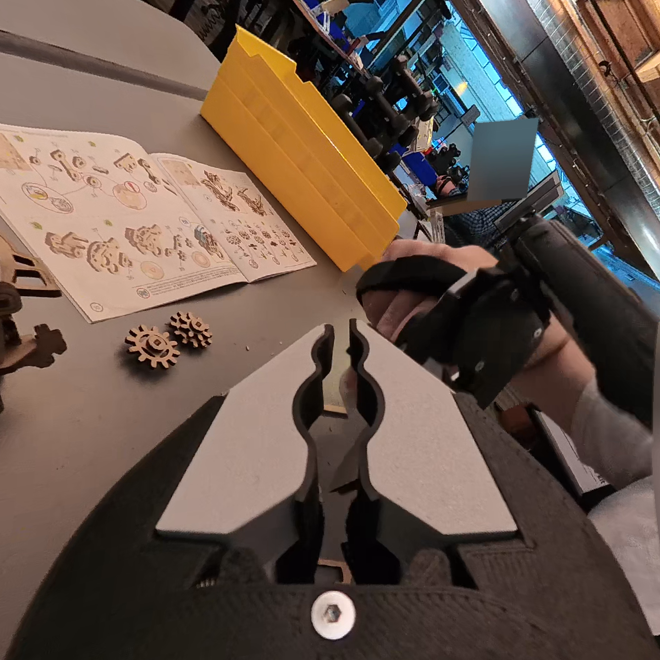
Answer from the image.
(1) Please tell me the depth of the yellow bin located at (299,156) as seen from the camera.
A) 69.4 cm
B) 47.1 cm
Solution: B)
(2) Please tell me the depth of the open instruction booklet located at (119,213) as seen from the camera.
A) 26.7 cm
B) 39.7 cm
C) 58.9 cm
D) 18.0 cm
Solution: A)
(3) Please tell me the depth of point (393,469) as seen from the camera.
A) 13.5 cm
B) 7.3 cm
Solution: B)
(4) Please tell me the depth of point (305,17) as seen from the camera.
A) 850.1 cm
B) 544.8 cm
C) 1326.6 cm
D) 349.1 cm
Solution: D)
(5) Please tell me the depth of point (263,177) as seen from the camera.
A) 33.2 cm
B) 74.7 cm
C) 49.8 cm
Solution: C)
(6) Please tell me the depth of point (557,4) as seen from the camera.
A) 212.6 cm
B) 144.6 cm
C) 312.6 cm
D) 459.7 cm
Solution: D)
